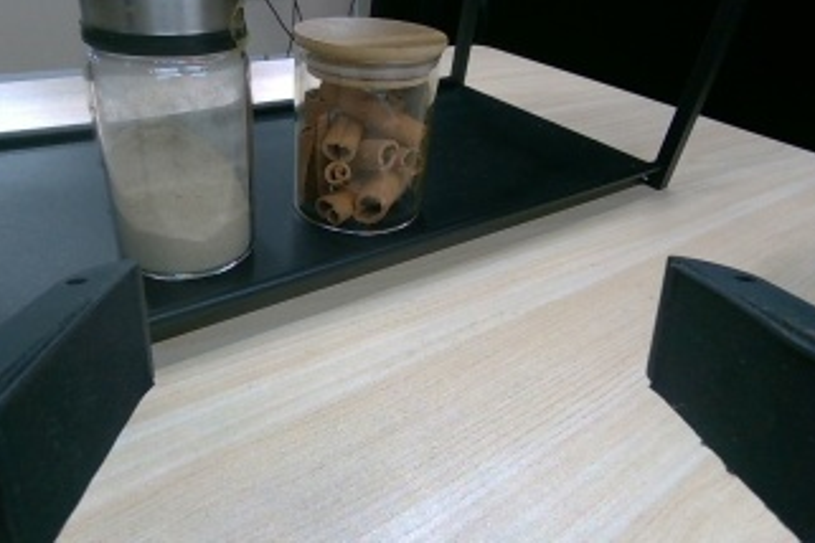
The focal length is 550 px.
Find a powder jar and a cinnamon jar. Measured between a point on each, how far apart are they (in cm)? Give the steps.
Powder jar: at (168, 125), depth ≈ 22.9 cm
Cinnamon jar: at (364, 125), depth ≈ 29.5 cm
Offset in the image plane ≈ 8.3 cm
Depth offset = 29.5 - 22.9 = 6.6 cm
Distance = √(offset in the image plane² + depth offset²) = √(8.3² + 6.6²) = 10.6 cm
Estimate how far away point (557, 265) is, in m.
0.33
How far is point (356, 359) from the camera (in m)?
0.25
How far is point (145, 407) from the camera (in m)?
0.21
